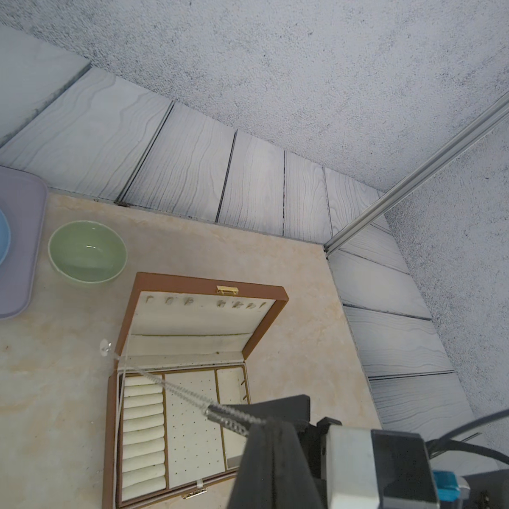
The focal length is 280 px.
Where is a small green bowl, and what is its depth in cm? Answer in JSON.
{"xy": [88, 250], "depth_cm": 51.5}
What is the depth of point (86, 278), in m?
0.492
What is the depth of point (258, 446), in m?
0.078
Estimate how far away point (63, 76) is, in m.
0.431
